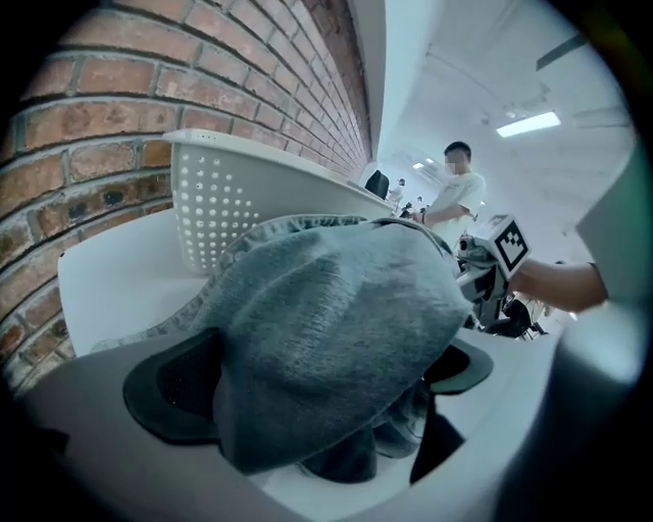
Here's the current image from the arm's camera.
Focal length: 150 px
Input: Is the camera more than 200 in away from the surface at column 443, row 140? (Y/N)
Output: N
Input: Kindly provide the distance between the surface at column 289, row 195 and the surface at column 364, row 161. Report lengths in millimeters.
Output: approx. 2633 mm
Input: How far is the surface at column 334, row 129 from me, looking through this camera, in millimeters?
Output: approx. 676 mm
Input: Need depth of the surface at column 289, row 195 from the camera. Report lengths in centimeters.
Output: approx. 14.4 cm
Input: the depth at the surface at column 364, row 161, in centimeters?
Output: approx. 220.4 cm
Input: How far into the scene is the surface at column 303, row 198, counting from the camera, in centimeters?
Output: approx. 15.5 cm
